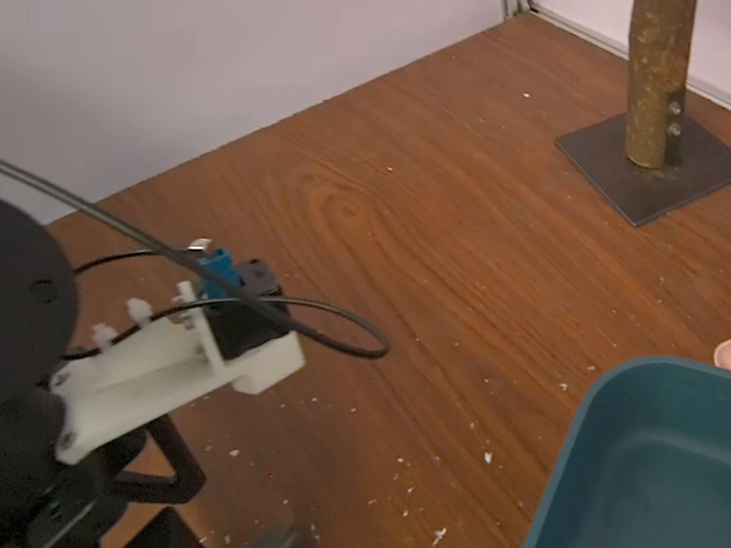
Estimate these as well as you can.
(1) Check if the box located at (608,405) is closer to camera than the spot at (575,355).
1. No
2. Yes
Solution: 2
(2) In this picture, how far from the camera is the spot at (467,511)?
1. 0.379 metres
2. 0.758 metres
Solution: 1
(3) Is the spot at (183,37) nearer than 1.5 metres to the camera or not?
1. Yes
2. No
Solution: 1
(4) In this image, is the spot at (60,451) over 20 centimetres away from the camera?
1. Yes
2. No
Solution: 1
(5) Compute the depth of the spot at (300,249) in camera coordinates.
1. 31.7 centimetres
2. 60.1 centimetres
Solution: 2
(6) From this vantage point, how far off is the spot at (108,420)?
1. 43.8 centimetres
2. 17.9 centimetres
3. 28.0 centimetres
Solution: 3
